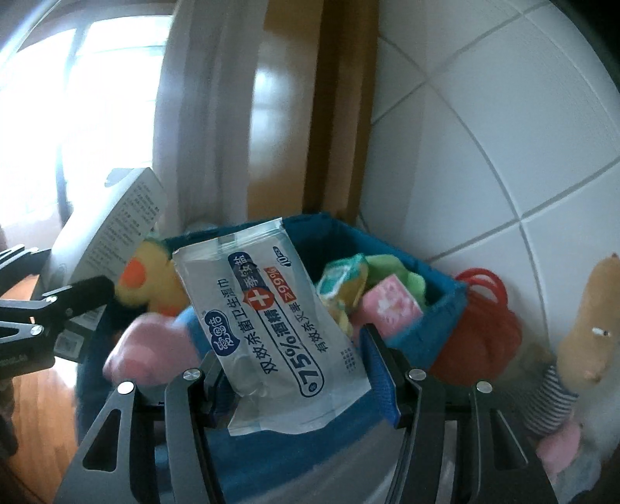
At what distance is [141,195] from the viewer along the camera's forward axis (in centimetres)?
12.0

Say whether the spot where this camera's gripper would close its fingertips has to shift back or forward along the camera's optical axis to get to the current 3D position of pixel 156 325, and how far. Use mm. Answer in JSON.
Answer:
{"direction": "forward", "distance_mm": 41}

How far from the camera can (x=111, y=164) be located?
3.148 ft

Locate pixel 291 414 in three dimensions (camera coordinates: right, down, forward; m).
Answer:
(-0.006, 0.063, 0.086)

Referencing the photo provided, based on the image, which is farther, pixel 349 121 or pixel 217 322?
pixel 349 121

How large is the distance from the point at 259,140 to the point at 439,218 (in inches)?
23.59

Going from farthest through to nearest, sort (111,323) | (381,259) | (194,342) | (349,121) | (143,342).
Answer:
(349,121) > (381,259) > (111,323) > (194,342) > (143,342)

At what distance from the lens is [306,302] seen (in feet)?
0.364

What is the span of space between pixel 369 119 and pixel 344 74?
146 mm

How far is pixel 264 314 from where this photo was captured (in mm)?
102

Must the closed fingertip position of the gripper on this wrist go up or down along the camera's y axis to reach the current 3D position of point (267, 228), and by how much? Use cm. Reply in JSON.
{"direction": "up", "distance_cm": 5.6}

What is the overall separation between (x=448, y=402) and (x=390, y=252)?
0.448 meters

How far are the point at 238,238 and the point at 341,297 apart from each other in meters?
0.270

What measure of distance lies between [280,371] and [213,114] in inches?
55.32

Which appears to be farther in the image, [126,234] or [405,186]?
[405,186]

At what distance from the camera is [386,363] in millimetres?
81

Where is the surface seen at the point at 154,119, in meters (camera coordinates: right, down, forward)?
(-0.737, -0.706, 0.833)

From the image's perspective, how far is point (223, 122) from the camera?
1.128m

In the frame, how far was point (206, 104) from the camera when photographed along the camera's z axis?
1.001 meters

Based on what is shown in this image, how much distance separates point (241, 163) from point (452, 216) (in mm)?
1004

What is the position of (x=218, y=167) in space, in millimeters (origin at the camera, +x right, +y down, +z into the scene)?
(-507, -565, 1249)

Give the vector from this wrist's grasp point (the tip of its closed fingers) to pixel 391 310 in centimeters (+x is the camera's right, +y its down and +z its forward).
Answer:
(12.9, 3.3, 21.0)

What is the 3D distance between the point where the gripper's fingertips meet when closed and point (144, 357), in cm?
12.8

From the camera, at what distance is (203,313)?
0.094 metres

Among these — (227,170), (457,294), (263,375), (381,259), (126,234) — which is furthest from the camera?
(227,170)

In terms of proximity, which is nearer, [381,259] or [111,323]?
[111,323]

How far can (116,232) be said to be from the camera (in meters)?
0.111
